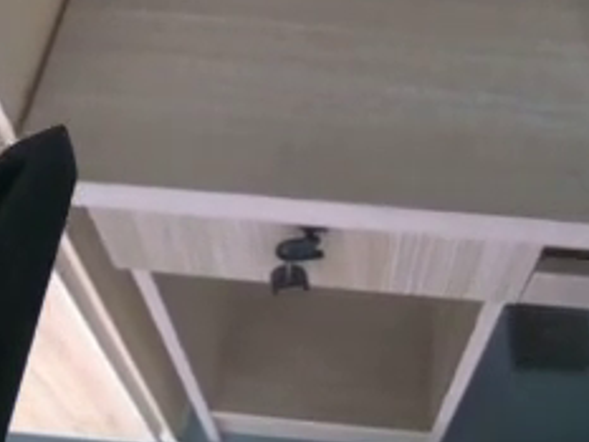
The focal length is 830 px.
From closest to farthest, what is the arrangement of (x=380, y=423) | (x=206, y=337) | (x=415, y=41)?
(x=415, y=41) → (x=206, y=337) → (x=380, y=423)

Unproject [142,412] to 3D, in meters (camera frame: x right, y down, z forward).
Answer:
(-0.167, 0.213, 0.943)

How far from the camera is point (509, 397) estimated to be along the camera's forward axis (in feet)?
3.765

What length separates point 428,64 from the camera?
1.709ft

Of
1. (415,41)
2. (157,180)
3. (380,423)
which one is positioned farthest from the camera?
(380,423)

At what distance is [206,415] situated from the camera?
102.1 centimetres

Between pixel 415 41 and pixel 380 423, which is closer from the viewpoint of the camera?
pixel 415 41

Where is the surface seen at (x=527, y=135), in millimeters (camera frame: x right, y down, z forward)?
(137, -50, 493)

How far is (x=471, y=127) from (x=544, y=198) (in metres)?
0.061

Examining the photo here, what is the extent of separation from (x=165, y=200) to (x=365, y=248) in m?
0.134

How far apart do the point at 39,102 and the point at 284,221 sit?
0.166 meters

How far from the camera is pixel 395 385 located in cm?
104.7

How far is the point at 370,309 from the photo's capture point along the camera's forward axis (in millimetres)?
1097

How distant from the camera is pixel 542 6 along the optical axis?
546 mm

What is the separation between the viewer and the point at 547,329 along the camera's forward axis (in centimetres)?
119.8

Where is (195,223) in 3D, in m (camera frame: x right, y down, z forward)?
(-0.061, 0.002, 0.528)

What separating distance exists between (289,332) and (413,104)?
61.4 cm

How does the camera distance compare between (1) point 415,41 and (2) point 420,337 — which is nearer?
(1) point 415,41

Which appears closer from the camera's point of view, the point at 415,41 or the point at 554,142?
the point at 554,142

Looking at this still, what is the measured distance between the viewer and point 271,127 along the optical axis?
0.497 m

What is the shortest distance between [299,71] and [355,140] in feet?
0.201

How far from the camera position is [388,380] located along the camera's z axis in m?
1.051

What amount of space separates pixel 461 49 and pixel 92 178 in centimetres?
24.0
